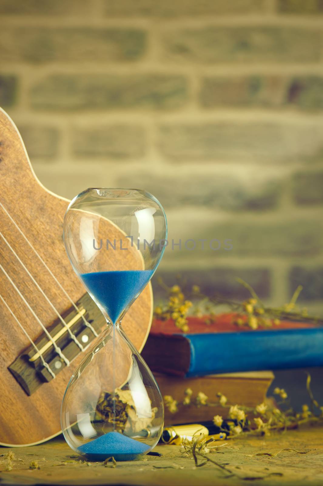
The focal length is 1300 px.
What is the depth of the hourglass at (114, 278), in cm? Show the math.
Edges: (119, 189), (115, 460)
True span across the line of sight: about 19.9 cm
Span in pixels = sqrt((119 - 115)^2 + (460 - 189)^2) = 271 px
Distance = focal length * true span / span in pixels = 1300 * 19.9 / 271 = 95.5 cm
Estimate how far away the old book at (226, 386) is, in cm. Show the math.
Edges: (156, 381), (273, 378)
True span across the line of sight: about 9.8 cm
Span in pixels = sqrt((273 - 156)^2 + (381 - 378)^2) = 117 px
Distance = focal length * true span / span in pixels = 1300 * 9.8 / 117 = 108.9 cm
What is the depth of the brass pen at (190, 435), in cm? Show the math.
Edges: (161, 437), (228, 430)
True span across the line of sight: about 5.3 cm
Span in pixels = sqrt((228 - 161)^2 + (437 - 430)^2) = 67 px
Distance = focal length * true span / span in pixels = 1300 * 5.3 / 67 = 102.8 cm
